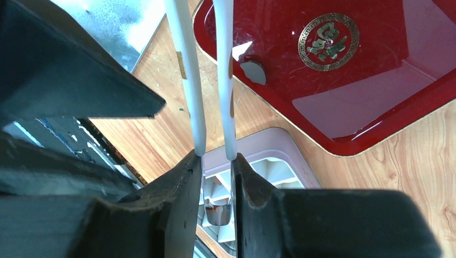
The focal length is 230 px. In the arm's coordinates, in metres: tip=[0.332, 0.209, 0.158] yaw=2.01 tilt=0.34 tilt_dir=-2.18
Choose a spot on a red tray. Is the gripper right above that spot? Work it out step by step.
Red tray: pixel (376, 80)
Spot straight below the gripper: (240, 82)
Gap right in the image ~ 0.139 m
Gap up in the image ~ 0.005 m
Image right, in the arm's axes = (cos(yaw), sin(yaw)) = (cos(2.01), sin(2.01)) = (-0.425, 0.905)
Image up, in the arm's axes = (-sin(yaw), cos(yaw)) = (-0.905, -0.425)
Move = gap right * image right + gap up * image up = 0.139 * (-0.425, 0.905) + 0.005 * (-0.905, -0.425) = (-0.064, 0.124) m
Goal = tip + move = (0.332, 0.209) + (-0.064, 0.124) = (0.268, 0.333) m
Length of the move = sqrt((-0.064)**2 + 0.124**2) = 0.140 m
Lined up (within 0.02 m)? 0.140 >= 0.02, so no
